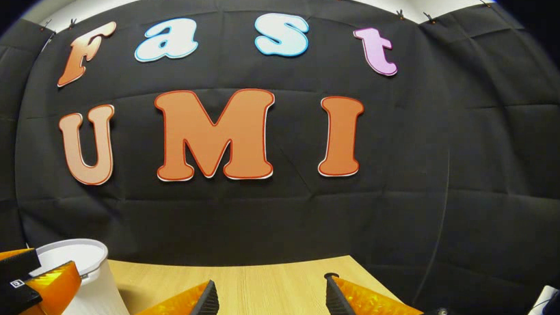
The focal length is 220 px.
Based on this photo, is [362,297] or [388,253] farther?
[388,253]

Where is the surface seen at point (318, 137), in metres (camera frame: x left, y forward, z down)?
(-0.115, 0.636, -0.070)

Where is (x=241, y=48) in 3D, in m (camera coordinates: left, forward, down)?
(0.104, 0.569, -0.371)

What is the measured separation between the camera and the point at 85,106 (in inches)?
18.50

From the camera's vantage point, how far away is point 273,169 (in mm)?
617

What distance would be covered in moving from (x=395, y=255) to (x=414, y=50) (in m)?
0.97

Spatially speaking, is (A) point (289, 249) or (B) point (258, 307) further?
(A) point (289, 249)

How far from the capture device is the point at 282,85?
0.60 metres

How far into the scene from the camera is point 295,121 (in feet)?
2.03

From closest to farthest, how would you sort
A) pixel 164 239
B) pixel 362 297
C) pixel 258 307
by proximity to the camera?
1. pixel 362 297
2. pixel 258 307
3. pixel 164 239

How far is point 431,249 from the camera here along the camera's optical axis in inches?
28.67

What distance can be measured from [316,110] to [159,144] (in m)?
0.46

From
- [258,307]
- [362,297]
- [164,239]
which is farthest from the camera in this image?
[164,239]

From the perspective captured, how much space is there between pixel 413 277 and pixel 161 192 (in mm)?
1104

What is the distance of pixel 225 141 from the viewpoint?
1.890ft

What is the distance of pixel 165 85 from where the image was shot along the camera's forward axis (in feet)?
1.74

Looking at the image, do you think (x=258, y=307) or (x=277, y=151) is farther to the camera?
(x=277, y=151)

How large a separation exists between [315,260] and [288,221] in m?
0.21

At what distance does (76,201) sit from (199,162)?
497 mm

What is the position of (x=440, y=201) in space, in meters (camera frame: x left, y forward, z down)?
(-0.677, 0.721, 0.174)

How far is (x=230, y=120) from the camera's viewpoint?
1.882 ft

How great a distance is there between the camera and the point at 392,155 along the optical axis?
698 millimetres

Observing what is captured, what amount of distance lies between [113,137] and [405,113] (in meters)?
0.97
